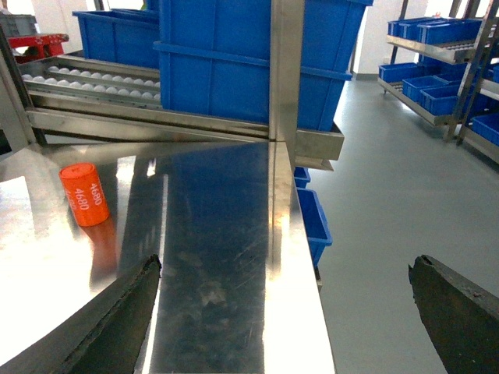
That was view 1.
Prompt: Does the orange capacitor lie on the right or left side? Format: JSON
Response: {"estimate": "left"}

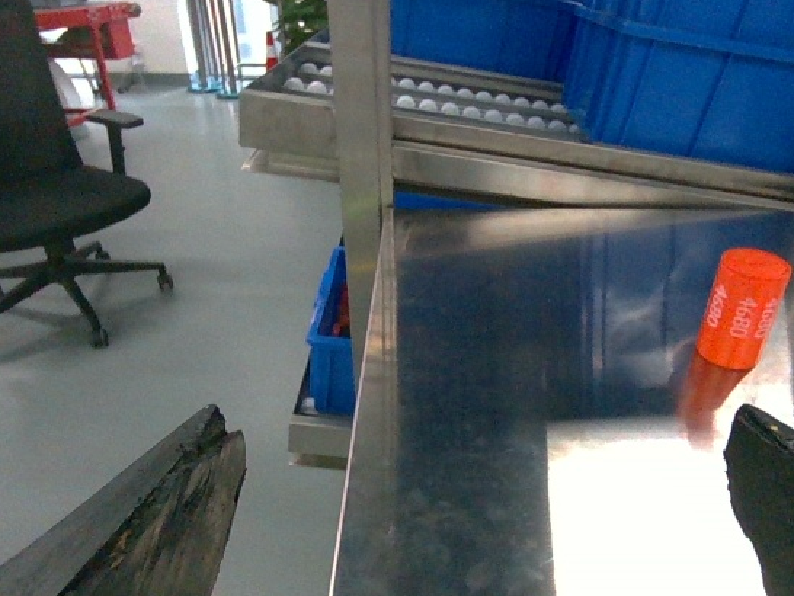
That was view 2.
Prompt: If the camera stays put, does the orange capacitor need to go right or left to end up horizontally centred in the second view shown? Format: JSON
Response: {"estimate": "left"}

